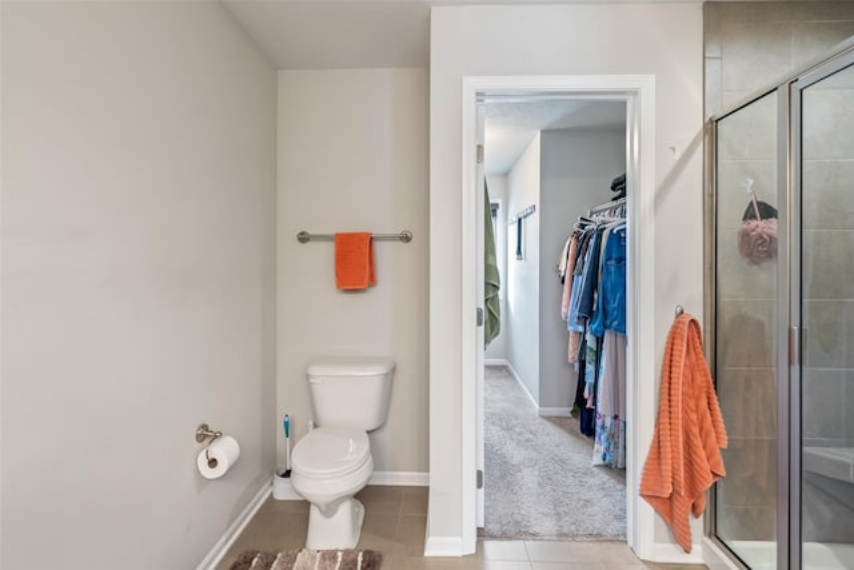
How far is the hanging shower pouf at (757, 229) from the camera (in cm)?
153.6
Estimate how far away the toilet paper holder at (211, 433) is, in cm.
159.7
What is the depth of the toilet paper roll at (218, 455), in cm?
153.0
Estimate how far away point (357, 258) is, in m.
2.211
